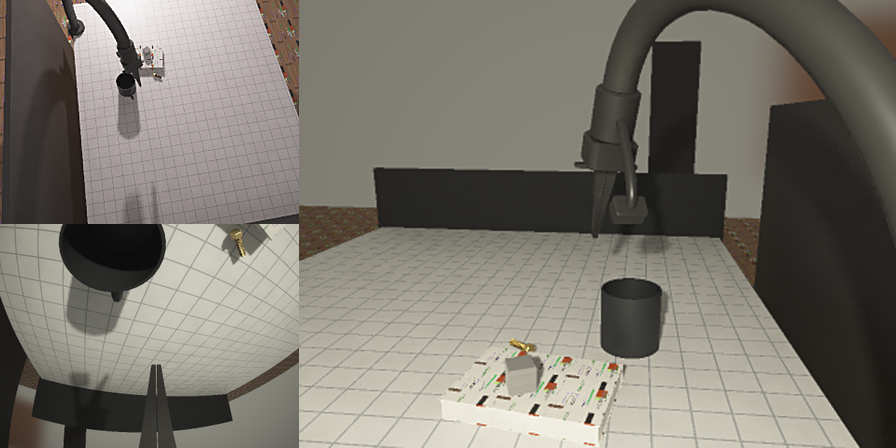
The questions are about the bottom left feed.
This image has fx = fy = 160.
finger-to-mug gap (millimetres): 161
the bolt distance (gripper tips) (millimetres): 188
